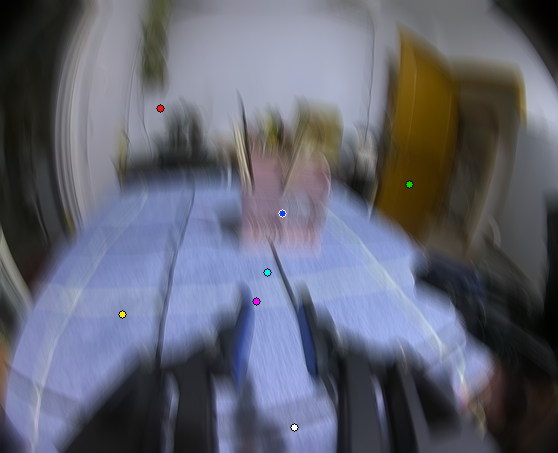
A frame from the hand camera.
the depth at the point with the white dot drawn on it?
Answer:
0.132m.
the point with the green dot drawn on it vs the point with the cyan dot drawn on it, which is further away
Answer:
The point with the green dot drawn on it.
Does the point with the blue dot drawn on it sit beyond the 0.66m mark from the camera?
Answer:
Nope.
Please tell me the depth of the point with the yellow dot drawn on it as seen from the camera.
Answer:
0.201m.
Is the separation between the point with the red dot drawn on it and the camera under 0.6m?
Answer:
Nope.
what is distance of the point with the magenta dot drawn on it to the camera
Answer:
0.259m.
